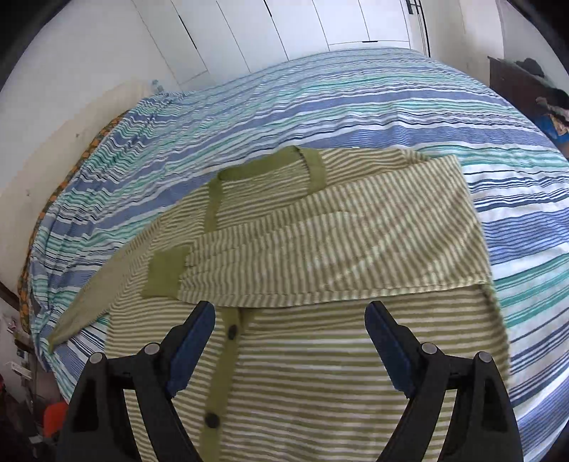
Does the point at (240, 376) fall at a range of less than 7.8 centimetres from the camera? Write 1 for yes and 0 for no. 0
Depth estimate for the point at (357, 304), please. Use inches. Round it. The camera is 6 inches from the point at (357, 304).
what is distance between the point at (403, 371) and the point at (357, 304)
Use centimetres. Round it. 10 centimetres or so.
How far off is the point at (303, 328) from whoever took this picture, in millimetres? Depth: 167 millimetres.
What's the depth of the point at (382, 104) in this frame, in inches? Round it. 14 inches from the camera.
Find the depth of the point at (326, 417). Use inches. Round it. I'd estimate 5 inches.
